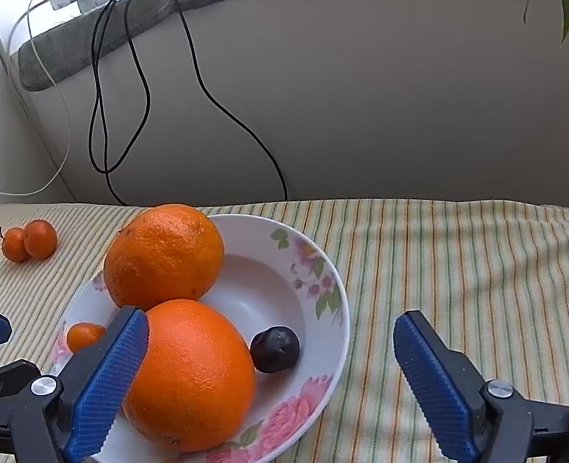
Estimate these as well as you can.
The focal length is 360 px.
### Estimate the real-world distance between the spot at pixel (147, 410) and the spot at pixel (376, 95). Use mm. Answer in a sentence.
The 3D distance between the spot at pixel (147, 410) and the spot at pixel (376, 95) comes to 349 millimetres.

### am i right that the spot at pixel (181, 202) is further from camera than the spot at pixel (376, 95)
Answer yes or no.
Yes.

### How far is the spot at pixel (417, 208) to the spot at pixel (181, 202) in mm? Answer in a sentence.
The 3D distance between the spot at pixel (417, 208) and the spot at pixel (181, 202) comes to 369 millimetres.

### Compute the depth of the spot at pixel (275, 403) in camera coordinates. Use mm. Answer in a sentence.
The photo places the spot at pixel (275, 403) at a depth of 162 millimetres.

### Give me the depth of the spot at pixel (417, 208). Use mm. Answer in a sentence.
From the viewpoint of this photo, the spot at pixel (417, 208) is 259 millimetres away.

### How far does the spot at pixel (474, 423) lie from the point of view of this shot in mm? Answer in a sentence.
The z-distance from the camera to the spot at pixel (474, 423) is 64 millimetres.

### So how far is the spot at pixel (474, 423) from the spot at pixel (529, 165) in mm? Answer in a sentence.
Measured in 3D, the distance from the spot at pixel (474, 423) to the spot at pixel (529, 165) is 408 millimetres.

